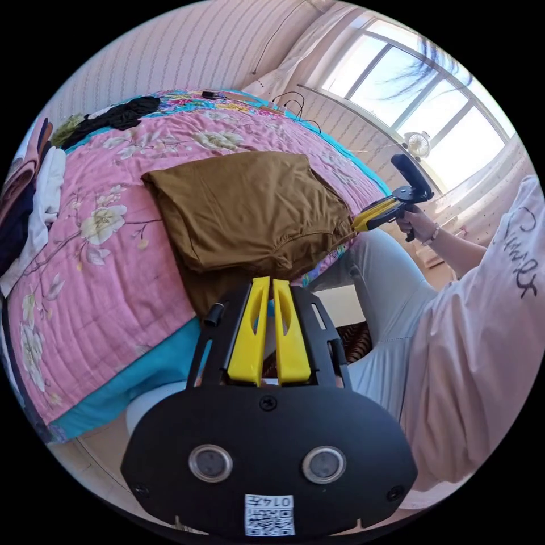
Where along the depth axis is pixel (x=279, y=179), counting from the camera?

about 33.6 cm

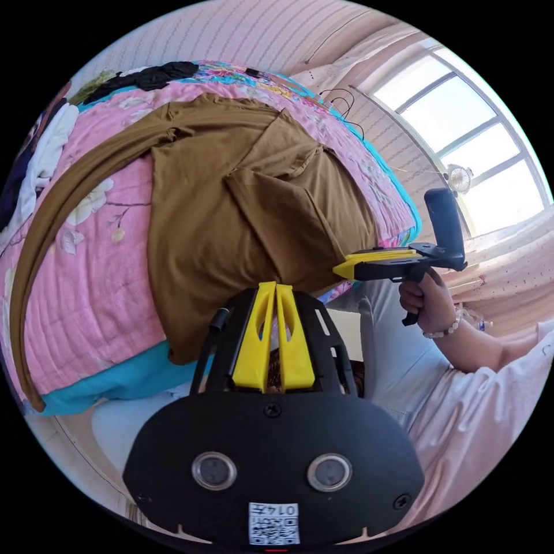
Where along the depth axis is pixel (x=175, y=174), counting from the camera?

about 16.7 cm

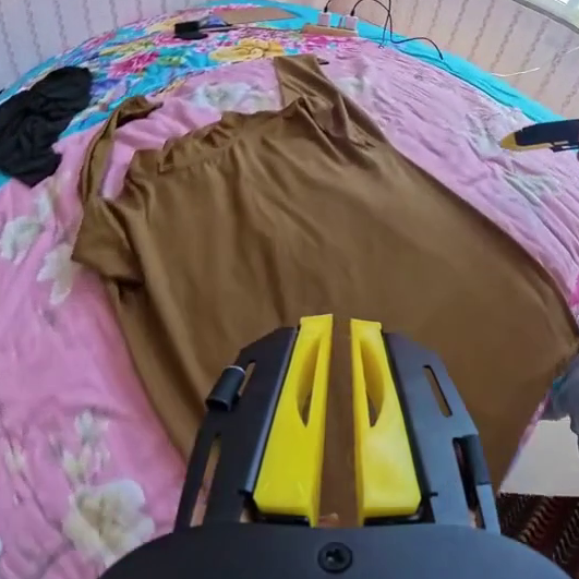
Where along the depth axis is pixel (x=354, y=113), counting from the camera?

about 48.2 cm

